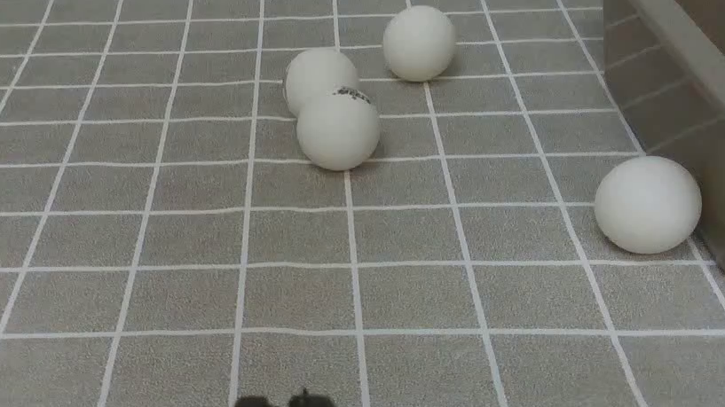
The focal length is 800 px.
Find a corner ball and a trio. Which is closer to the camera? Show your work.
Corner ball: pixel (646, 204), depth ≈ 33.5 cm
Trio: pixel (338, 129), depth ≈ 38.8 cm
Depths: 33.5 < 38.8
Closer to the camera: corner ball
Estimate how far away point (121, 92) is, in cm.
45.9
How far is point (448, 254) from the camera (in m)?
0.352
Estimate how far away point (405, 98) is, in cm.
45.1
